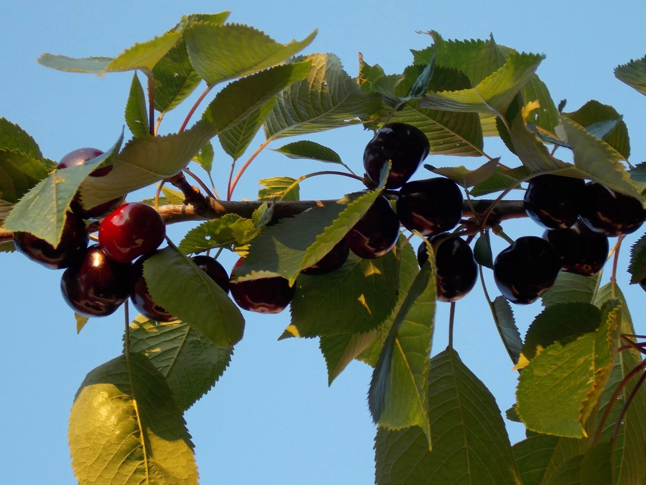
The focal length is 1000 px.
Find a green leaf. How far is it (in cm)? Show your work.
Position in the image: (406, 360)
Edges: (393, 428), (427, 243)
Apparent size = √((427 − 393)² + (428 − 243)²) = 188 px
Real size ≈ 5.7 cm
Distance = focal length × real size / apparent size = 1000 × 5.7 / 188 = 30.3 cm
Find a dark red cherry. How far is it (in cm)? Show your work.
Position in the image: (60, 252)
Edges: (18, 250), (88, 238)
Apparent size = √((88 − 18)² + (250 − 238)²) = 71 px
Real size ≈ 2.4 cm
Distance = focal length × real size / apparent size = 1000 × 2.4 / 71 = 33.8 cm
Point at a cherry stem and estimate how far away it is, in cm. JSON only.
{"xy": [631, 398], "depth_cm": 37.2}
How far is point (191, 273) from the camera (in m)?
0.318
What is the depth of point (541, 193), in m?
0.351
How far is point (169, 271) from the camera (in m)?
0.318
